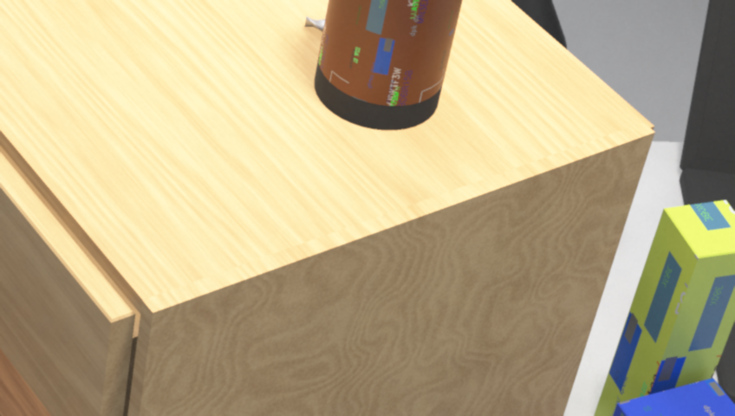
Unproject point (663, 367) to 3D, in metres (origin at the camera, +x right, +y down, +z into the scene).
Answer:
(0.176, 0.095, 1.222)

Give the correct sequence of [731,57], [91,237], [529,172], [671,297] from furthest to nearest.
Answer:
1. [731,57]
2. [671,297]
3. [529,172]
4. [91,237]

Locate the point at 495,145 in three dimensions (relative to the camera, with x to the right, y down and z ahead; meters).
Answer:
(0.061, -0.030, 0.976)

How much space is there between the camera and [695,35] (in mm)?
3073

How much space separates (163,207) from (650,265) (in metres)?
0.41

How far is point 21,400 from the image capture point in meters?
1.09

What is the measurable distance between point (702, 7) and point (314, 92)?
7.322ft

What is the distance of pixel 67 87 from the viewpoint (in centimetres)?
95.7

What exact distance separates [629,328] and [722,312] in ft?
0.21

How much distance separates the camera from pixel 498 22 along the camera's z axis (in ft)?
3.46

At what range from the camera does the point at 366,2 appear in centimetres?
92.9

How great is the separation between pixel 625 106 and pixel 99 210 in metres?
0.28

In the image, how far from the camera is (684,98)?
9.663ft

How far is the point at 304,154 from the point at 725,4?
0.63 meters

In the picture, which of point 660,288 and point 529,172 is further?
point 660,288

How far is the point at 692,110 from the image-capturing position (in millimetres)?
1506

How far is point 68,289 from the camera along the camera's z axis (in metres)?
0.89

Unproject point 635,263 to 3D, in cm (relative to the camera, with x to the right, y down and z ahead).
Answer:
(18.9, 3.9, 144.2)

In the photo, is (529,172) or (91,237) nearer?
(91,237)

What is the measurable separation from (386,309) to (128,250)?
0.457 feet

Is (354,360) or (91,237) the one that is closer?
(91,237)

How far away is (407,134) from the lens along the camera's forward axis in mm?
971

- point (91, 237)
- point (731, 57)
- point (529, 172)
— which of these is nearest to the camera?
point (91, 237)
